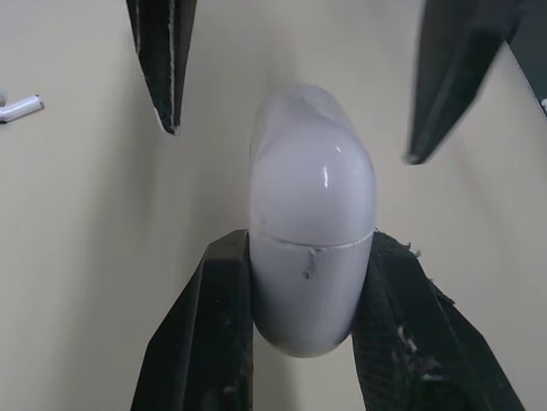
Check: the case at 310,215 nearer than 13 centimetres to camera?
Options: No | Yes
Yes
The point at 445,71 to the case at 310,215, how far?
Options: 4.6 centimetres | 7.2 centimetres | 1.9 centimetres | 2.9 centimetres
4.6 centimetres
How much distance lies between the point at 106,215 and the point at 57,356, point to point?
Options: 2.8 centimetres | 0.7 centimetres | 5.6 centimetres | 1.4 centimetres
5.6 centimetres
